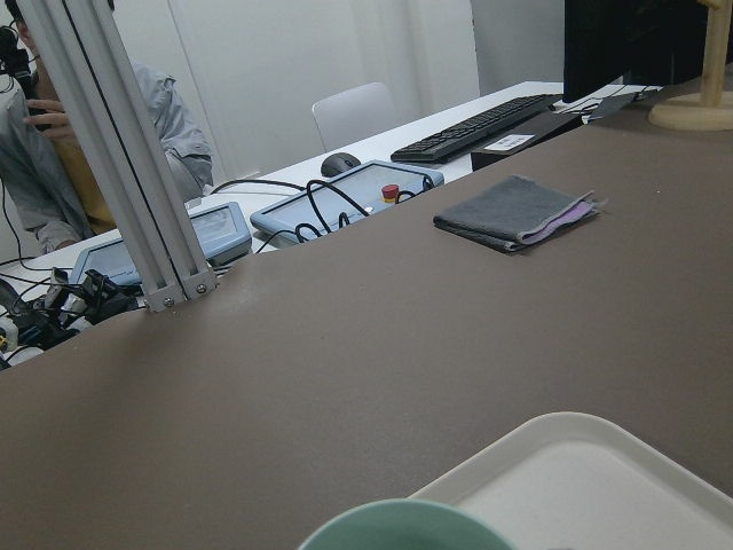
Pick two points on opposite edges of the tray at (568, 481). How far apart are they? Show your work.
True size: about 12.5 cm
Opposite edges: (433, 481), (703, 481)
Size in the image = 703 - 433 = 270 px
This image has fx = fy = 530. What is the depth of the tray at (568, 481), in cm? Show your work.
Depth = focal length * true size / size in the image = 530 * 12.5 / 270 = 24.5 cm
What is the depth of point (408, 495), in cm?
28.4
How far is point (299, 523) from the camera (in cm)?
28.2
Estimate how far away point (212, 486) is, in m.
0.317
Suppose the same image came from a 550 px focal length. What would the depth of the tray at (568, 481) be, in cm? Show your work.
Depth = focal length * true size / size in the image = 550 * 12.5 / 270 = 25.5 cm
